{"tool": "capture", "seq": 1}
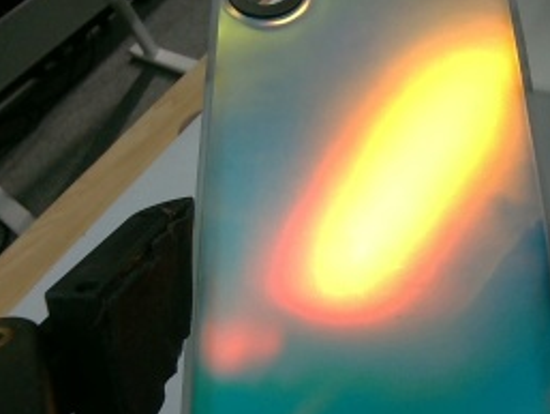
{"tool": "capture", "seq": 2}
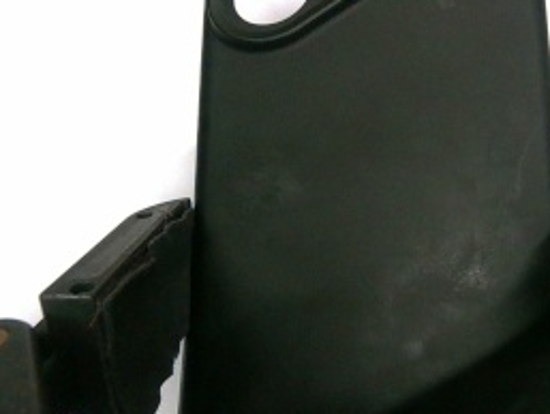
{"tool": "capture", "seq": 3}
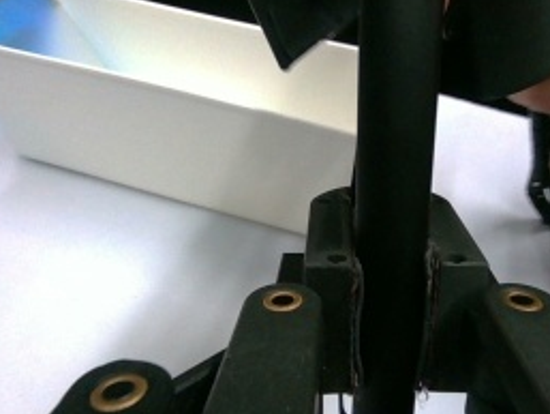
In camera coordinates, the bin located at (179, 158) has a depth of 29.8 centimeters.
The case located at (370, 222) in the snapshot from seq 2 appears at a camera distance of 9.5 centimeters.
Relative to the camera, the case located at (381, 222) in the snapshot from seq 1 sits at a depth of 8.2 centimeters.
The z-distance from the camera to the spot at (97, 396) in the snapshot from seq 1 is 7.2 centimeters.
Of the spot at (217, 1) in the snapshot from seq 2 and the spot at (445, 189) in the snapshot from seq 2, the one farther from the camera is the spot at (217, 1) in the snapshot from seq 2.
